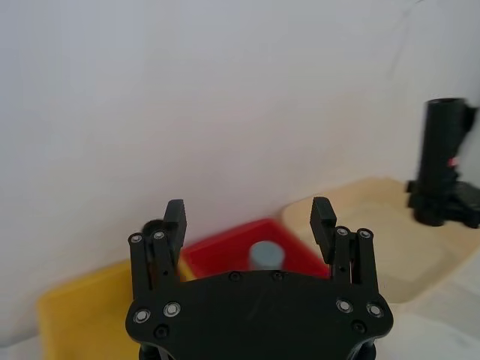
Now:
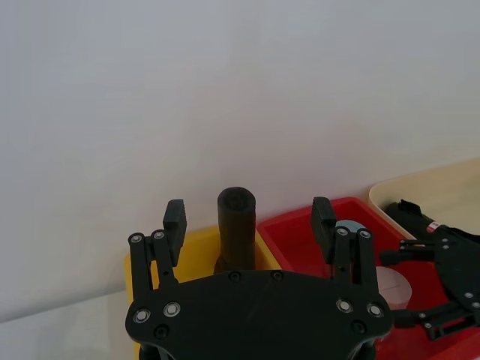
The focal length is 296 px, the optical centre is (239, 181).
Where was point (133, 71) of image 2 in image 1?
[50, 110]
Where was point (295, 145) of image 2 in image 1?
[215, 176]
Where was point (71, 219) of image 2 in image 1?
out of view
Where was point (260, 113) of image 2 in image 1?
[182, 148]
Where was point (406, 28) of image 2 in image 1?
[306, 77]
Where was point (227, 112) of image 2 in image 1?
[150, 148]
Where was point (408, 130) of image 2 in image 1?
[312, 159]
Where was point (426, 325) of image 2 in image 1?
hidden
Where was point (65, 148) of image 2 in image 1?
out of view
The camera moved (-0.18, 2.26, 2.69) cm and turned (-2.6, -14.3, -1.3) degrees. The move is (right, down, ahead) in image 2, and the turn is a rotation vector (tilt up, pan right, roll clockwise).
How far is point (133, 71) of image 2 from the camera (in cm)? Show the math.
Match in image 1: (50, 110)
Lens distortion: small
Corrected for the turn = (50, 110) rotated by (2.6, 14.3, 1.3) degrees = (141, 101)
Shift in y = 101 − 71 = 30 px
Pixels from centre = 101 − 181 = -80 px
Depth = (focal length × move down − pixels from centre × move ahead) ÷ shift = (296 × 2.26 − (-80) × 2.69) ÷ 30 = (668.96 − (-215.2)) ÷ 30 = 884.16 ÷ 30 = 29.5 cm
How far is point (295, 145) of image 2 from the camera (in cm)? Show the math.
Match in image 1: (215, 176)
Lens distortion: small
Corrected for the turn = (215, 176) rotated by (2.6, 14.3, 1.3) degrees = (290, 163)
Shift in y = 163 − 145 = 18 px
Pixels from centre = 163 − 181 = -18 px
Depth = (focal length × move down − pixels from centre × move ahead) ÷ shift = (296 × 2.26 − (-18) × 2.69) ÷ 18 = (668.96 − (-48.42)) ÷ 18 = 717.38 ÷ 18 = 39.9 cm
